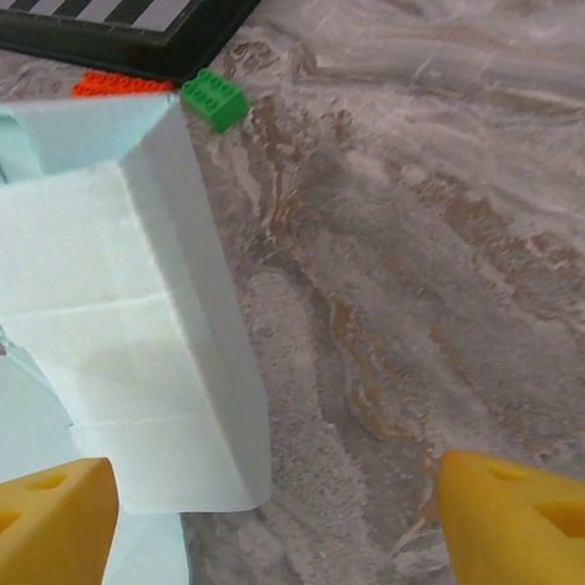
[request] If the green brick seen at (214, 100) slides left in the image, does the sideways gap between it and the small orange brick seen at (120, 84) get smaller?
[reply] Yes.
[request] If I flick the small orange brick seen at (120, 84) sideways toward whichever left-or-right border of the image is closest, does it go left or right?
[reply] Left.
